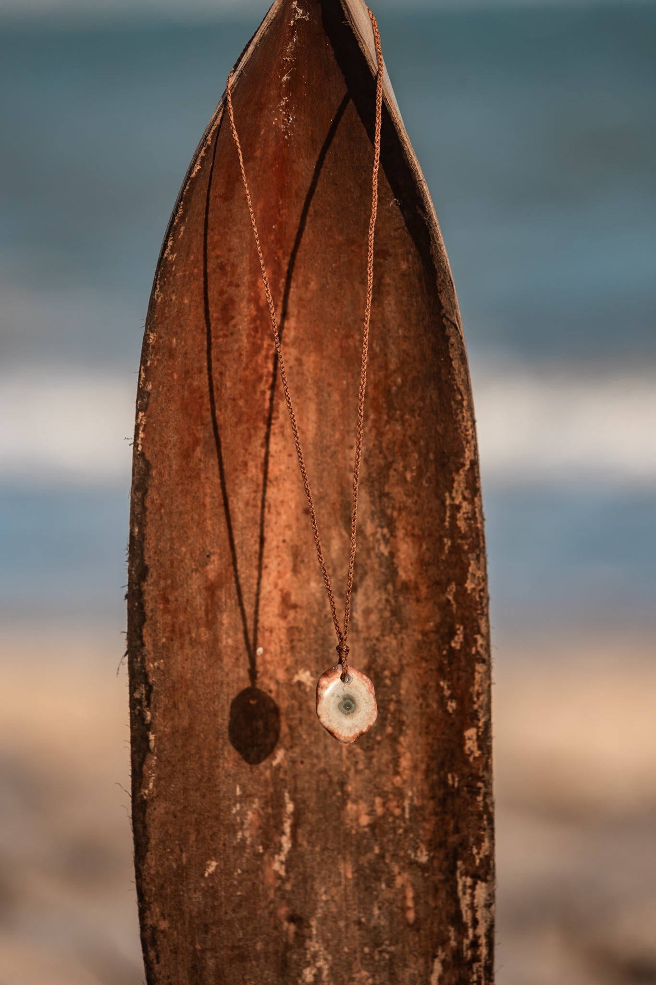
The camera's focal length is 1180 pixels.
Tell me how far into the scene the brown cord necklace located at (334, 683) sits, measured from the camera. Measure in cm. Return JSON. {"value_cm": 42.3}
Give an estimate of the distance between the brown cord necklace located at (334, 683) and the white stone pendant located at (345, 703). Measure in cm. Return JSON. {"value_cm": 0.8}
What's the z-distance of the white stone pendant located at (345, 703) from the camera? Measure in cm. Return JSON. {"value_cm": 42.2}
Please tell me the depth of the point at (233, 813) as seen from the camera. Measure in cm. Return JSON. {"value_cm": 47.3}
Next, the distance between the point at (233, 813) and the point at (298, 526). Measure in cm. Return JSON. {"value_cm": 11.9}
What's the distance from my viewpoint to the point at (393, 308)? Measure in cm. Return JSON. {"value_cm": 49.1}
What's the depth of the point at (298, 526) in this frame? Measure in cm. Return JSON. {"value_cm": 49.4}
